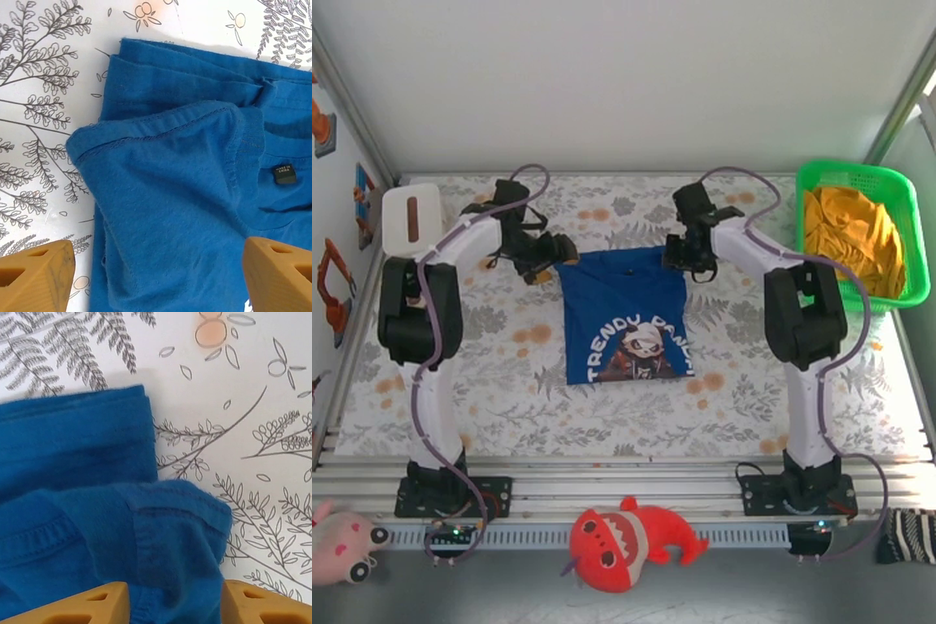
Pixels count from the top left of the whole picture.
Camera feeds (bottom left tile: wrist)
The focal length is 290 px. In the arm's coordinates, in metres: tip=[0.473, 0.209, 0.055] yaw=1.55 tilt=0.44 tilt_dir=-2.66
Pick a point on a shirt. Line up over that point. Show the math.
Shirt: at (166, 535)
Where the gripper would land: (181, 583)
Error right in the image ≈ -0.005 m
Error up in the image ≈ 0.017 m
Image right, in the arm's axes = (cos(yaw), sin(yaw)) = (cos(1.55), sin(1.55)) = (0.021, 1.000)
Image up, in the arm's axes = (-sin(yaw), cos(yaw)) = (-1.000, 0.021)
Move = error right · image right + error up · image up = -0.005 · (0.021, 1.000) + 0.017 · (-1.000, 0.021) = (-0.017, -0.005) m
Target = tip + move = (0.473, 0.209) + (-0.017, -0.005) = (0.456, 0.204) m
Length of the move = √((-0.017)² + (-0.005)²) = 0.018 m
Lined up before moving (within 0.02 m)? 0.018 < 0.02, so yes
